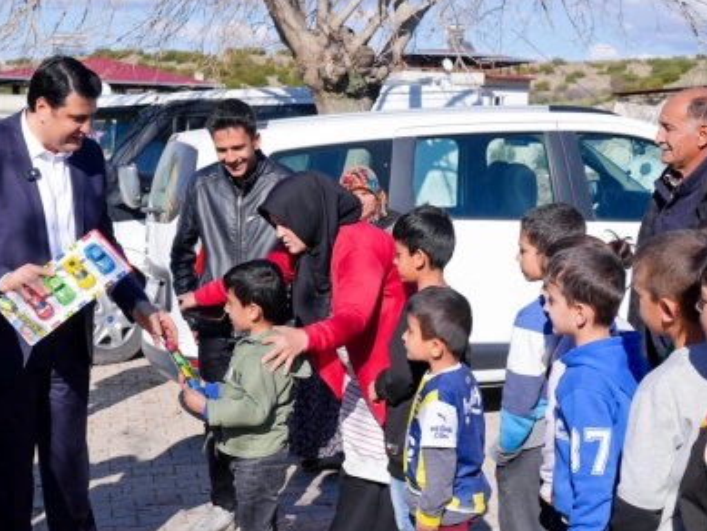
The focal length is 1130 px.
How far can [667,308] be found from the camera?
3.40 metres

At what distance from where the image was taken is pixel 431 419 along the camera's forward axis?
12.6ft

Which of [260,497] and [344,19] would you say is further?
[344,19]

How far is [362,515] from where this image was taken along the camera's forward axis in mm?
5052

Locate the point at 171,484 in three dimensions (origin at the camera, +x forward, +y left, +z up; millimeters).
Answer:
(6653, 1085, -1307)

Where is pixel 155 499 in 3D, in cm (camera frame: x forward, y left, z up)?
(638, 114, -134)

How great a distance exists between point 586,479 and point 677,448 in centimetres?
32

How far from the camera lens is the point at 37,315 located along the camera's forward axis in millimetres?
4280

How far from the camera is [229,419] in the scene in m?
4.18

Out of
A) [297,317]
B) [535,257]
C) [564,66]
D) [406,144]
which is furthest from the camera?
[564,66]

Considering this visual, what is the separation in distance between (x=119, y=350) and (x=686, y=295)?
6.86 m

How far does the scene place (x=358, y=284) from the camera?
14.7ft

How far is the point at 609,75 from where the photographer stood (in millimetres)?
69004

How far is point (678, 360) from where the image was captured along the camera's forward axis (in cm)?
321

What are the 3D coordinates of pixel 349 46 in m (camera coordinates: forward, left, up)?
(11.47, 0.04, 2.19)

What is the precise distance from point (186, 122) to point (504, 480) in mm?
6733

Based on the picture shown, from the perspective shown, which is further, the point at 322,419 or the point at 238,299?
the point at 322,419

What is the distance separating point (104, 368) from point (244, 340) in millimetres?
5823

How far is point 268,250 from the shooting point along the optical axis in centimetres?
530

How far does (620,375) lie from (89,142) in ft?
8.50

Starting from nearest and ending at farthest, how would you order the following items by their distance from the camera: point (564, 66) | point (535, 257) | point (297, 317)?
point (535, 257) → point (297, 317) → point (564, 66)

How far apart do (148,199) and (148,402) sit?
1572 millimetres

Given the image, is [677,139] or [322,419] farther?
[322,419]
